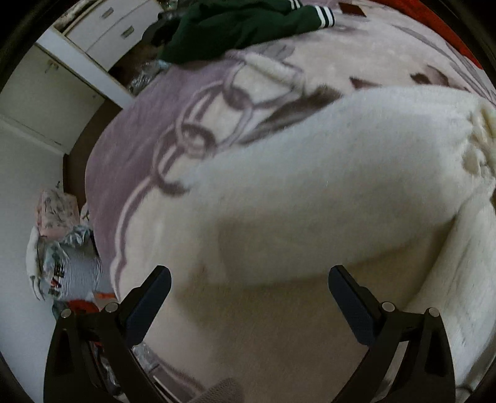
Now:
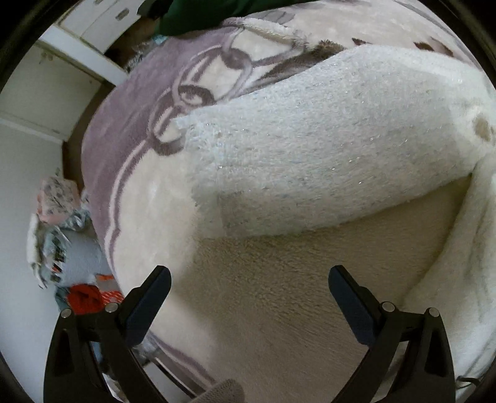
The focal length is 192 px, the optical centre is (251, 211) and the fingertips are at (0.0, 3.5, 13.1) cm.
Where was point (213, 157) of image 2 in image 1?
[215, 206]
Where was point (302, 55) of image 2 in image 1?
[300, 99]
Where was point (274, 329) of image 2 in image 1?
[268, 356]
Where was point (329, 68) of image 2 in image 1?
[325, 120]
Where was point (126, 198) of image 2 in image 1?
[132, 232]
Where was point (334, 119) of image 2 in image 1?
[326, 176]
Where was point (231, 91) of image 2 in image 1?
[232, 136]
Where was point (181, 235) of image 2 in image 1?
[185, 273]
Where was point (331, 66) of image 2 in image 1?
[327, 117]
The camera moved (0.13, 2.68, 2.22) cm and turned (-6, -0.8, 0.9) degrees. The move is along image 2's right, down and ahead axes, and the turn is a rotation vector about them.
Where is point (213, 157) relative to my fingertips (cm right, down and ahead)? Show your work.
Match in image 1: (215, 206)
Lens distortion: too large to triangulate
Depth ≈ 18.5 cm
Right of the camera ≈ -3.8 cm
Down from the camera ≈ -5.5 cm
Offset = (right, down, depth) − fingertips = (-3.8, -5.5, 18.5) − (0.0, 3.5, 13.1) = (-3.8, -9.0, 5.4) cm
Between the fingers? no
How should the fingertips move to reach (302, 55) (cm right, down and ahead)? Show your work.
Match in image 1: (300, 99)
Lens distortion: too large to triangulate
Depth ≈ 18.5 cm
Right of the camera ≈ 6.8 cm
Down from the camera ≈ -20.8 cm
Offset = (right, down, depth) − fingertips = (6.8, -20.8, 18.5) − (0.0, 3.5, 13.1) = (6.8, -24.3, 5.4) cm
Between the fingers? no
